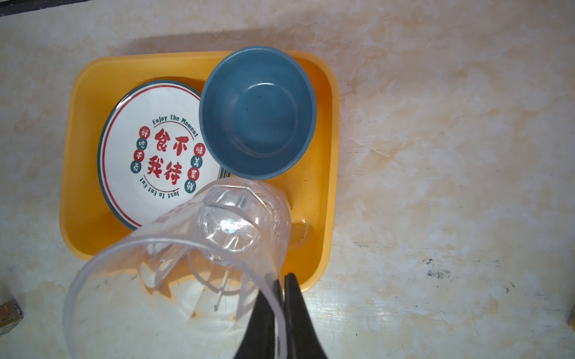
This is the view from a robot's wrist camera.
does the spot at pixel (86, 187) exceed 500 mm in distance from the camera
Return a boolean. false
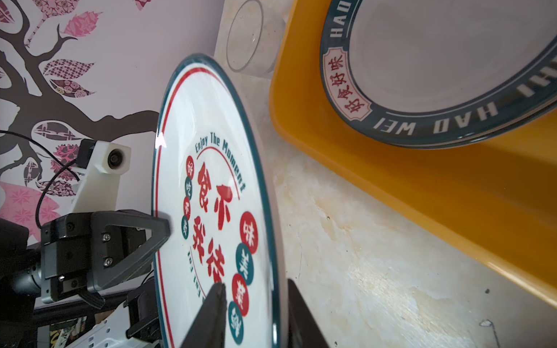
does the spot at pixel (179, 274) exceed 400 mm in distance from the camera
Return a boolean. false
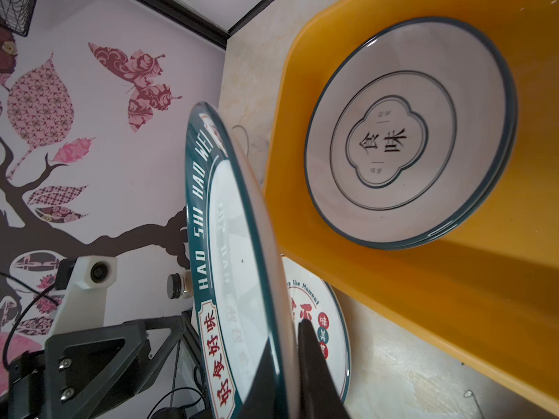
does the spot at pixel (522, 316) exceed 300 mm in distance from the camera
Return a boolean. false
